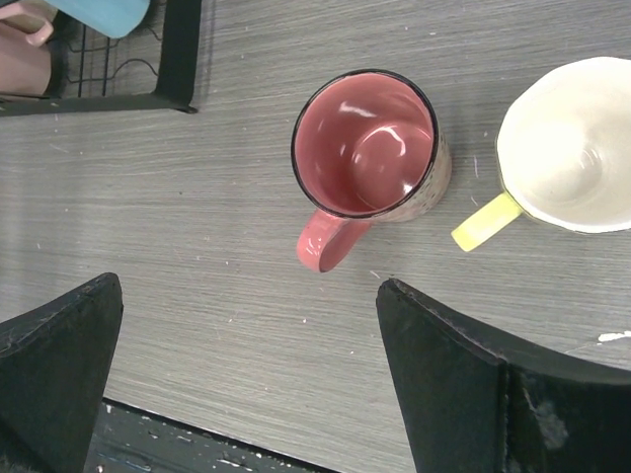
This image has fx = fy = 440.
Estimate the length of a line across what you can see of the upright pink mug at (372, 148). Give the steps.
Real size ≈ 8.5 cm
Edges: (303, 192), (434, 111)
Apparent size = sqrt((434 - 303)^2 + (192 - 111)^2) = 154 px
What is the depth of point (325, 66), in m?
0.39
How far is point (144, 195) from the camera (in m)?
0.48
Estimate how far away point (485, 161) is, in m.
0.33
